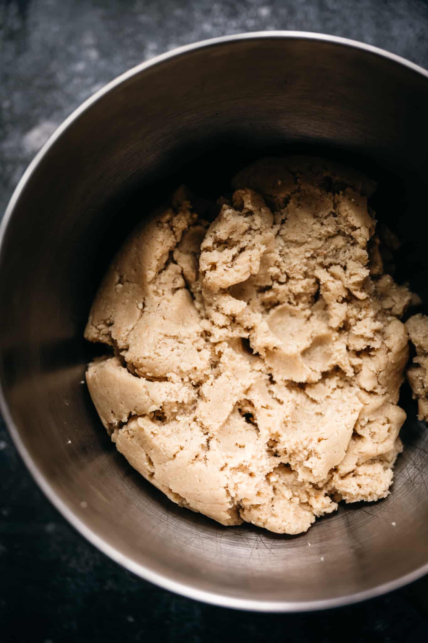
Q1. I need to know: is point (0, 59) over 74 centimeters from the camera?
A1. No

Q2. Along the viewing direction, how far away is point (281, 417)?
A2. 27.4 centimeters from the camera.

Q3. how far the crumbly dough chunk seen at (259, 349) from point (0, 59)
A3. They're about 18.4 centimeters apart.

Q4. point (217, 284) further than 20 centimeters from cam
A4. Yes

